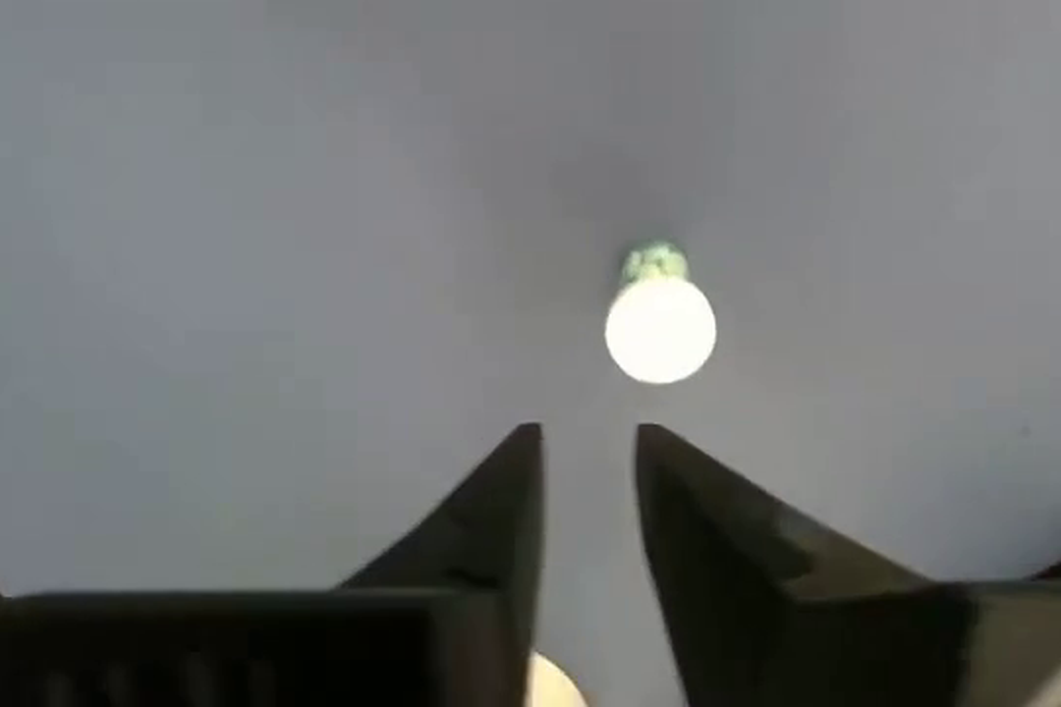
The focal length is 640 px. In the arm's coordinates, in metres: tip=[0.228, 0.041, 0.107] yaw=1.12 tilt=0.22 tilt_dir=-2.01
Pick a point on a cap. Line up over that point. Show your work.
Cap: at (661, 328)
Going straight down, the gripper lands at: (631, 352)
Offset right in the picture ≈ 0.007 m
Offset up in the picture ≈ 0.006 m
Picture right, in the arm's axes = (cos(yaw), sin(yaw)) = (cos(1.12), sin(1.12)) = (0.436, 0.900)
Picture up, in the arm's axes = (-sin(yaw), cos(yaw)) = (-0.900, 0.436)
Move = offset right × picture right + offset up × picture up = 0.007 × (0.436, 0.900) + 0.006 × (-0.900, 0.436) = (-0.002, 0.009) m
Goal = tip + move = (0.228, 0.041) + (-0.002, 0.009) = (0.226, 0.050) m
Distance to move = √((-0.002)² + 0.009²) = 0.009 m
Lined up already (within 0.02 m)? 0.009 < 0.02, so yes
